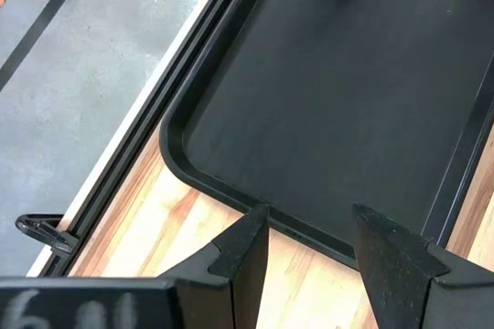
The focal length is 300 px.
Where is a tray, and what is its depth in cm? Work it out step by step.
Position in the image: (332, 109)
Endpoints: (207, 42), (482, 148)
Span in the image = √((482 - 207)² + (148 - 42)²) = 295 px
Actual span ≈ 35.9 cm
Depth = focal length · actual span / span in the image = 300 · 35.9 / 295 = 36.5 cm
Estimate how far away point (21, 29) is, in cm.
142.3
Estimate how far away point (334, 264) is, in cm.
34.0
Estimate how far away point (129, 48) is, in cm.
136.1
